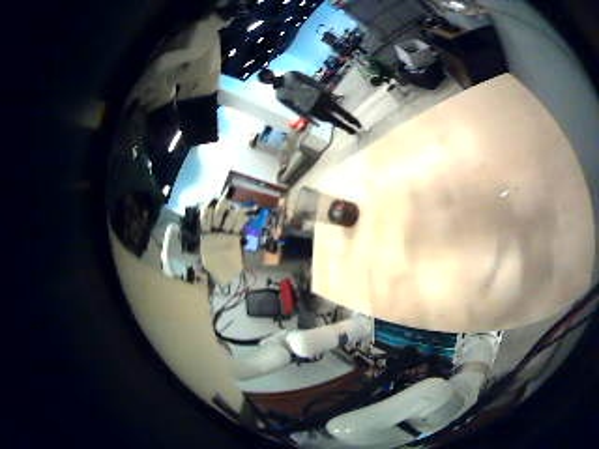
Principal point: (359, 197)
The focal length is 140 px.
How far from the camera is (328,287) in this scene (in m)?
0.626

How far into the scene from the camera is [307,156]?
3046 millimetres

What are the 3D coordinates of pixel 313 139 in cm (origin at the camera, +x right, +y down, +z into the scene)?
(-94.6, -119.8, 267.7)

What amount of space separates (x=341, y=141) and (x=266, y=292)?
9.425ft

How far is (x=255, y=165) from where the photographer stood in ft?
11.567

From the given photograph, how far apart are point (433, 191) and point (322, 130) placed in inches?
117.71

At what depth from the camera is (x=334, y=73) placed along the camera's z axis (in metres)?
3.853

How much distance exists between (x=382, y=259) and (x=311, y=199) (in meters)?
0.326

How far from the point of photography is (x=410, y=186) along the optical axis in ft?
1.522

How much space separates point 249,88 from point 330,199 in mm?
3848

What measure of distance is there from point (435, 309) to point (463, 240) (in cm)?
20.6

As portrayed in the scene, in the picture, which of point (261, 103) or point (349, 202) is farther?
point (261, 103)

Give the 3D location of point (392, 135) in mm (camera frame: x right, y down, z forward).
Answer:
(147, -280, 594)

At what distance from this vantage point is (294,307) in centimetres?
145.5

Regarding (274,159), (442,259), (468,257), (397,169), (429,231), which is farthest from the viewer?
(274,159)

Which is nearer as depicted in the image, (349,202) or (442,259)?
(442,259)

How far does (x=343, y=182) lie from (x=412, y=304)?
0.643m

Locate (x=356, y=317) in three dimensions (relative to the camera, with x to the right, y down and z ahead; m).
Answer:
(-0.013, 0.495, 0.470)

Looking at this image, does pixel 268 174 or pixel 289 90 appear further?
pixel 268 174

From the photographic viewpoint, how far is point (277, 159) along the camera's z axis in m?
4.064

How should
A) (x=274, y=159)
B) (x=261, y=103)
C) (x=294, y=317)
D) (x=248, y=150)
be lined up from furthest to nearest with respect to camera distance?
(x=274, y=159) > (x=248, y=150) > (x=261, y=103) > (x=294, y=317)

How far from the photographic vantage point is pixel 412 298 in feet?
1.128

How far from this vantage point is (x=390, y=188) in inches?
20.76
